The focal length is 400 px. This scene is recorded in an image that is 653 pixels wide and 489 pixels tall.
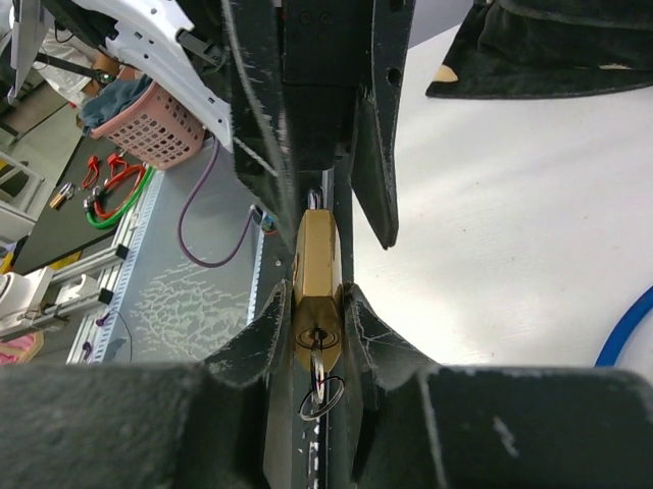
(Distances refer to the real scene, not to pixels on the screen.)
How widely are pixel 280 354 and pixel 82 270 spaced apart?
0.983 meters

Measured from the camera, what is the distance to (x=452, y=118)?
1.874 ft

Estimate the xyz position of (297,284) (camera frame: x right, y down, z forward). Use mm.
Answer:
(-9, 13, 129)

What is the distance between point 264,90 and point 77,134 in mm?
5298

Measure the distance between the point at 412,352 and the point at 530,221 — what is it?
0.408 m

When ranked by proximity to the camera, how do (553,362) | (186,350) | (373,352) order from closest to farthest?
1. (373,352)
2. (553,362)
3. (186,350)

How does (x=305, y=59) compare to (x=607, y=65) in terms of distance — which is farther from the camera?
(x=607, y=65)

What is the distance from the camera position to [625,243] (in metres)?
0.374

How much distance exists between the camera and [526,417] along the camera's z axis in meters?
0.032

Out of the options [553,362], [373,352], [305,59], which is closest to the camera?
[373,352]

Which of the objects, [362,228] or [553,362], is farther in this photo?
[362,228]

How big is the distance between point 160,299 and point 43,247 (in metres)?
0.738

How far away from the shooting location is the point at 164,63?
46.9 cm

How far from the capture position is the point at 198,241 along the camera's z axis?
2.445 feet

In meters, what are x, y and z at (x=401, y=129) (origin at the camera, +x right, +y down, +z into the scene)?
(0.116, -0.180, 0.616)

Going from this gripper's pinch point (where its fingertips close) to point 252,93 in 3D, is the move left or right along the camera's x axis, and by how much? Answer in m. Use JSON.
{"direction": "left", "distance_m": 0.031}

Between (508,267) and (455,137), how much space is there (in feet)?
0.711

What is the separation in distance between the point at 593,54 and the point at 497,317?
314 mm

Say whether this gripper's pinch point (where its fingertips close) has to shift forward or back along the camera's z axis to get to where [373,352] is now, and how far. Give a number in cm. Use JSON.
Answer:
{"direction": "back", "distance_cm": 6.6}

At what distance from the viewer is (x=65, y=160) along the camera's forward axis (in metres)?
4.250

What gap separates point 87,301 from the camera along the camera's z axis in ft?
2.633

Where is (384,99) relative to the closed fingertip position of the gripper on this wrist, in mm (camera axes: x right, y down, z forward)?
(28, -82, 28)

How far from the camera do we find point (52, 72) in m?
1.374

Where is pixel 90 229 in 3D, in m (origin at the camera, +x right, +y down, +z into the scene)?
(-0.639, -0.044, 1.070)

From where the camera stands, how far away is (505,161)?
48.9 centimetres

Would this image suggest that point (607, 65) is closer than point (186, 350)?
Yes

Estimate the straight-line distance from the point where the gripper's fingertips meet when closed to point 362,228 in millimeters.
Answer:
413
